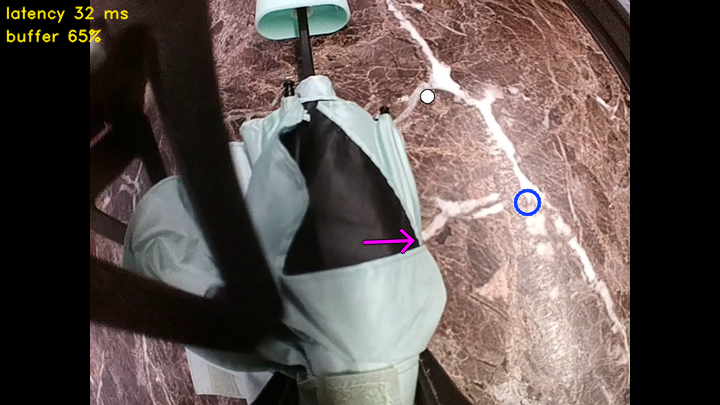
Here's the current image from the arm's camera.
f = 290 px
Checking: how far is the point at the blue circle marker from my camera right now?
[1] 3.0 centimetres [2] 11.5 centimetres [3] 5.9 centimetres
2

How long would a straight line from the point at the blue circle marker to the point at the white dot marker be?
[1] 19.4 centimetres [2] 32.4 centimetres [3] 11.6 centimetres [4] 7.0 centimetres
4

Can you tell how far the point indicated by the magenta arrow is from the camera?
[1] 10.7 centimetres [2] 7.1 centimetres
2

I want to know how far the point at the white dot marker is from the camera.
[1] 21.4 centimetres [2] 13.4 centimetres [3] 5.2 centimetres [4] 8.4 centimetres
2

